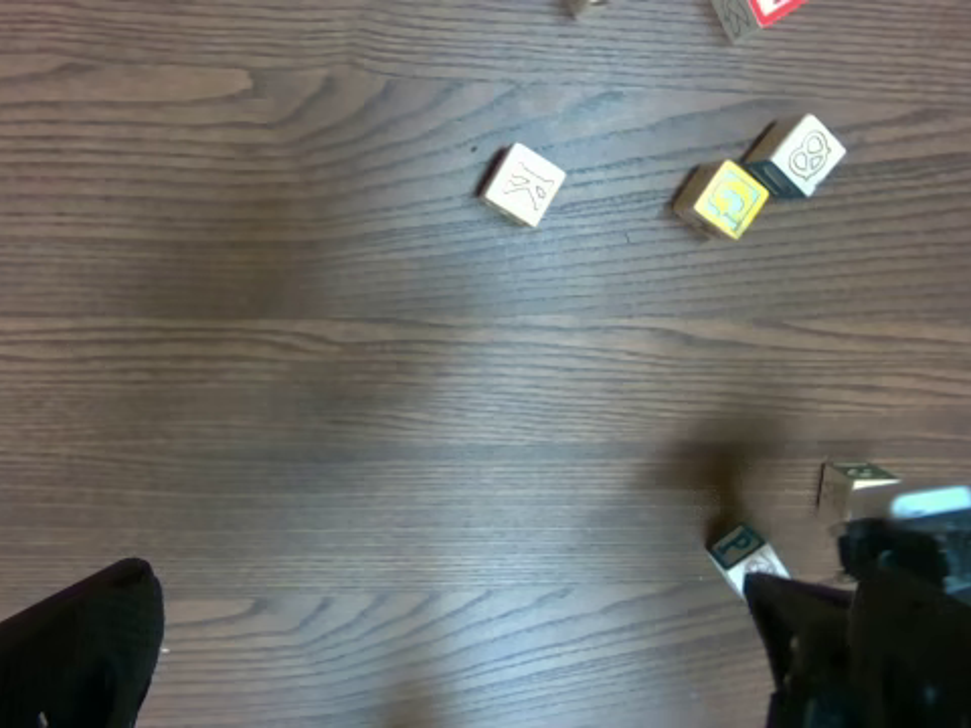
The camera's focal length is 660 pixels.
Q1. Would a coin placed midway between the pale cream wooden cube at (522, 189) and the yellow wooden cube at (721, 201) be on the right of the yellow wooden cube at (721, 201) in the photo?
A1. no

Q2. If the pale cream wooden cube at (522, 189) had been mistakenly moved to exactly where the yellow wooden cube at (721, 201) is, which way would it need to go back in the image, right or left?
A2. left

